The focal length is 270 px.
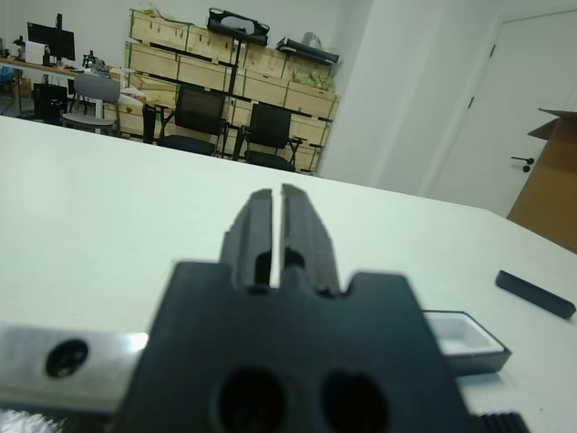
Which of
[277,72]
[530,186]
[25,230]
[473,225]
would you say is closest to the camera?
[25,230]

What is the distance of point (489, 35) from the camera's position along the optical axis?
2.23m

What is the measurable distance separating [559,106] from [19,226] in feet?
8.59

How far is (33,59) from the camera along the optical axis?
6.932 feet

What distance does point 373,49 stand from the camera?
2.21m

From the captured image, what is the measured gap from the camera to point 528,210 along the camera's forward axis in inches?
72.53

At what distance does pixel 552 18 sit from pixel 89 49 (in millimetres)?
3938

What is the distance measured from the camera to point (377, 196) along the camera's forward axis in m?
0.64

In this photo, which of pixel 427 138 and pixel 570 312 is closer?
pixel 570 312

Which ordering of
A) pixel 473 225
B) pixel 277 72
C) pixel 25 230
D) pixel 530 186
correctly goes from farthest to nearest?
pixel 277 72
pixel 530 186
pixel 473 225
pixel 25 230

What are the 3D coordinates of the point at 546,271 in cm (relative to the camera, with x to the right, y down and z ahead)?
(44.9, 9.5, 47.7)

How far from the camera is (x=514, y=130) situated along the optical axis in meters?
2.03

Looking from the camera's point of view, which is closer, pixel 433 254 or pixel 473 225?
pixel 433 254

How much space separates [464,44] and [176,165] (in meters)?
2.75

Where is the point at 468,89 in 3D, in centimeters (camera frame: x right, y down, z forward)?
(157.0, -110.5, 240.0)

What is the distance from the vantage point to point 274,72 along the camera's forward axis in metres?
2.43

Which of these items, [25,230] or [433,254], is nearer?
[25,230]

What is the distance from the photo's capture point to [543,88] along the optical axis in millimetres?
1846

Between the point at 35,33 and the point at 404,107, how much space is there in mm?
3354

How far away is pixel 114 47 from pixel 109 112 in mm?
1017

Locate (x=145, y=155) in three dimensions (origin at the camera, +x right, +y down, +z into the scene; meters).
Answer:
(-0.269, -0.115, 0.493)

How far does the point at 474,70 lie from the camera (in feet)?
7.67

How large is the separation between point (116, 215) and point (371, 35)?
2.51 meters
